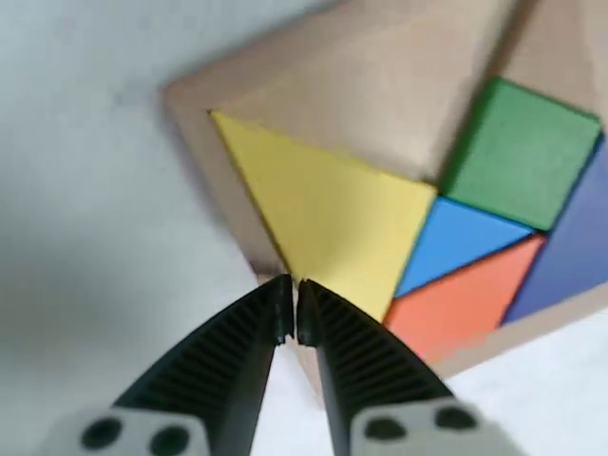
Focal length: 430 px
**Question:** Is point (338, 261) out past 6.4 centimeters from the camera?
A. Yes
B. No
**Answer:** A. Yes

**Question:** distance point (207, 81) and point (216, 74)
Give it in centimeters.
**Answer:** 0.3 centimeters

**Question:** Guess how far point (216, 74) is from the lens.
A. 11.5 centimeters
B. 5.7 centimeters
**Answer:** A. 11.5 centimeters

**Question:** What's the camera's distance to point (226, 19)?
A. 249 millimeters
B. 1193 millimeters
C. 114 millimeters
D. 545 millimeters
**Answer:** C. 114 millimeters

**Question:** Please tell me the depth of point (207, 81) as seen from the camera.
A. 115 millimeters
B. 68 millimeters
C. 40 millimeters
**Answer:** A. 115 millimeters

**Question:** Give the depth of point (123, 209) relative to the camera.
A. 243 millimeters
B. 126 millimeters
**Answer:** B. 126 millimeters

